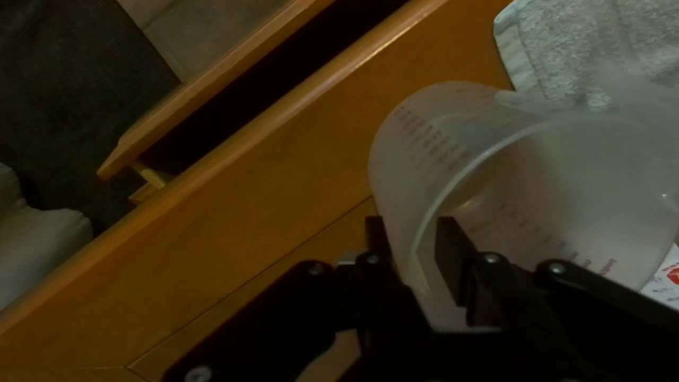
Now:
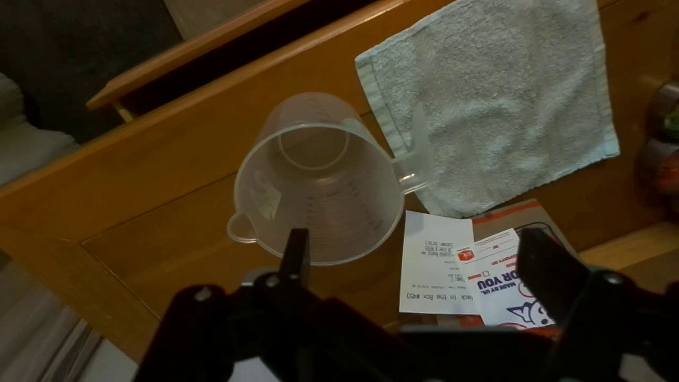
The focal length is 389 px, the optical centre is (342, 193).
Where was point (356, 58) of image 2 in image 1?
[496, 19]
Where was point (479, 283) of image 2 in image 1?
out of view
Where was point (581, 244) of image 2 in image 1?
out of view
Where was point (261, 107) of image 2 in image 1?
[358, 124]
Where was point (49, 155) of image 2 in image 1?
[58, 237]
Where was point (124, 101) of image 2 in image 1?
[144, 158]
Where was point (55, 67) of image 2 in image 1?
[47, 139]
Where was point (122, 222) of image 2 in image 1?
[179, 328]
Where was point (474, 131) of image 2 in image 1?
[662, 95]
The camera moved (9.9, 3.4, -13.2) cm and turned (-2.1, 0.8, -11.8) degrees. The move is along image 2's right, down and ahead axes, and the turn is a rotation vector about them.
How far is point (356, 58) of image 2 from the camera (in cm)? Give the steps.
Same point in image 1: (496, 19)
Lens distortion: small
Corrected for the turn = (496, 19) rotated by (2.1, -0.8, 11.8) degrees = (526, 38)
Shift in x = 526 − 356 = 170 px
Pixels from centre = 526 − 342 = 184 px
Depth = (focal length × move right − pixels from centre × move ahead) ÷ shift = (389 × 9.9 − 184 × (-13.2)) ÷ 170 = (3851.1 − (-2428.8)) ÷ 170 = 6279.9 ÷ 170 = 36.9 cm
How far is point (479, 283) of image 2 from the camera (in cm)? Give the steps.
Same point in image 1: out of view, so can't triangulate
Estimated depth ≈ 39.7 cm
